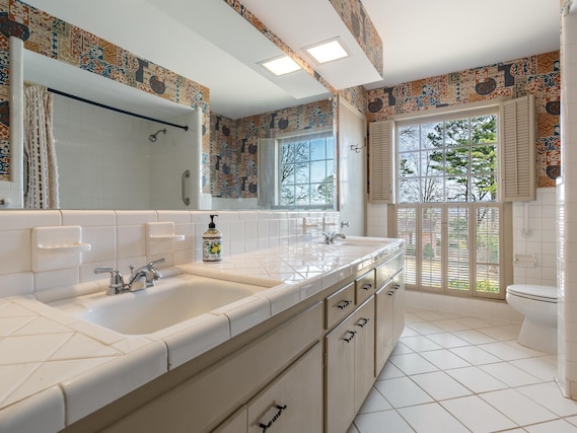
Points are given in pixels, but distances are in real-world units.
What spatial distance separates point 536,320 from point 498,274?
795mm

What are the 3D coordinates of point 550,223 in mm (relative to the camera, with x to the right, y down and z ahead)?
(2395, 65, 2826)

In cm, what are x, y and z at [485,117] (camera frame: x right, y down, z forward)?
(206, -104, 322)

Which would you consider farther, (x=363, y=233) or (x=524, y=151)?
(x=363, y=233)

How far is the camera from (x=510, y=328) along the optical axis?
2827mm

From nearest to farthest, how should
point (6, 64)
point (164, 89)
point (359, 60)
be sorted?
point (6, 64) → point (164, 89) → point (359, 60)

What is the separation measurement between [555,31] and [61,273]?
3717 mm

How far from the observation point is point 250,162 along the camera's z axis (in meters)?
1.70

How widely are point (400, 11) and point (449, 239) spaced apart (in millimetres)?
2243

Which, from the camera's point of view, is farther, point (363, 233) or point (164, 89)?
point (363, 233)

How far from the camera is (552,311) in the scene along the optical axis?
7.32 feet

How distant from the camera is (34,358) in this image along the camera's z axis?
0.44 metres

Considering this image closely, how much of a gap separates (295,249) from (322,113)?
128 cm

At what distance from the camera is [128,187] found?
1021 millimetres

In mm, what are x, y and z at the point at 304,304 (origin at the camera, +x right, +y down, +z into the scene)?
(51, 281, 968)

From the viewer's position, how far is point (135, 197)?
1.05 meters

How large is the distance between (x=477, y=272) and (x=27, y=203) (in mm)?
3629

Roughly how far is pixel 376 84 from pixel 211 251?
10.3 ft

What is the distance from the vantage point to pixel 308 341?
3.24 ft

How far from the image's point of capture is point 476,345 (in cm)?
246

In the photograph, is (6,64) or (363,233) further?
(363,233)

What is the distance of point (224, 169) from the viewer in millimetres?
1531

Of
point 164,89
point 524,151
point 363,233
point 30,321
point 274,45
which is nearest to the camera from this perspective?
point 30,321
